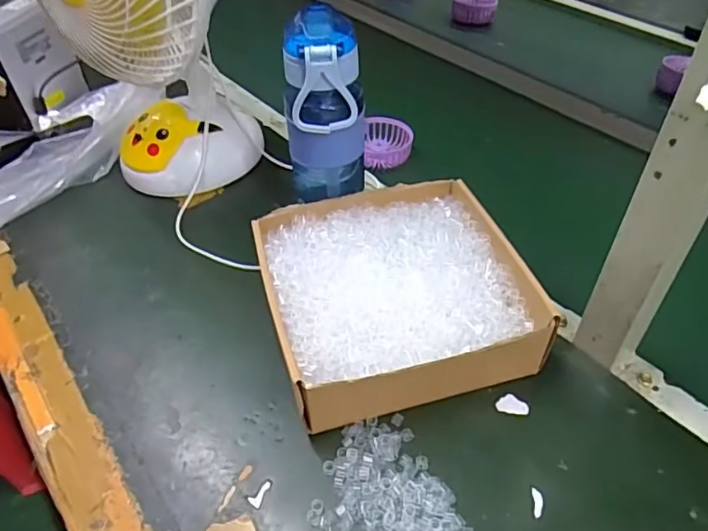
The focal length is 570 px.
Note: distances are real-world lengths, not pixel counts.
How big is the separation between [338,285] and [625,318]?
0.23m

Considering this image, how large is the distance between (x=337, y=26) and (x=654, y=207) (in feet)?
0.94

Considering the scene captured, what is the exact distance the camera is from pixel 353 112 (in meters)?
0.50

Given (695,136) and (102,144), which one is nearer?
(695,136)

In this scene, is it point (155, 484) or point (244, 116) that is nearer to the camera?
point (155, 484)

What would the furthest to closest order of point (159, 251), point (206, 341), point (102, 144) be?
point (102, 144) → point (159, 251) → point (206, 341)

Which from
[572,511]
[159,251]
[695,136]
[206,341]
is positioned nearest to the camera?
[695,136]

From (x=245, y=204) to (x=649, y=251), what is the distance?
0.42 meters

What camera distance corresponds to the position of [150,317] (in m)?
0.54

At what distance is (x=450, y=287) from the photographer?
0.48m

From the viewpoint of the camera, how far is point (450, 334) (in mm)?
445

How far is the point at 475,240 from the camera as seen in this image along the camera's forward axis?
517mm

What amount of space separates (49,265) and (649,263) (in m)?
0.56

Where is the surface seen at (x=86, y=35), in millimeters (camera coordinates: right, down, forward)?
(-255, -220, 542)

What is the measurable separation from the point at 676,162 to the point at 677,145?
0.038 ft

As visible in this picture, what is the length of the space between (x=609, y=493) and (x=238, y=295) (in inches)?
13.98

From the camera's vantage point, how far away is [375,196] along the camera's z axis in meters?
0.56

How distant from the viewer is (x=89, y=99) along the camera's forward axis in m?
0.80

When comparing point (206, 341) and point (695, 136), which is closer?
point (695, 136)

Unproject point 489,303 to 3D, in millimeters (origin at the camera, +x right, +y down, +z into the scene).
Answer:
(112, 31, 470)

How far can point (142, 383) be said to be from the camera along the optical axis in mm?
482

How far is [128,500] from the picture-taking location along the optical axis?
0.41 metres

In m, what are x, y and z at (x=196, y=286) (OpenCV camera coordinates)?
(-0.156, 0.021, 0.562)
